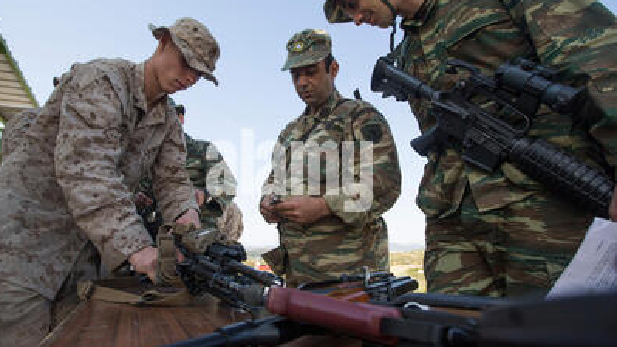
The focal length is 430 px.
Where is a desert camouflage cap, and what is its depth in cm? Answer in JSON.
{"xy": [194, 45], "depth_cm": 135.1}
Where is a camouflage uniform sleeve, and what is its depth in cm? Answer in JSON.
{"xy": [96, 168], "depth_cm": 105.3}
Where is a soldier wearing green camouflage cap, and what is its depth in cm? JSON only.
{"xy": [316, 182], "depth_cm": 170.8}
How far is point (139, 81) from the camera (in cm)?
128.0
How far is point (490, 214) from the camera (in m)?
0.987
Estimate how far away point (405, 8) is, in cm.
115.9
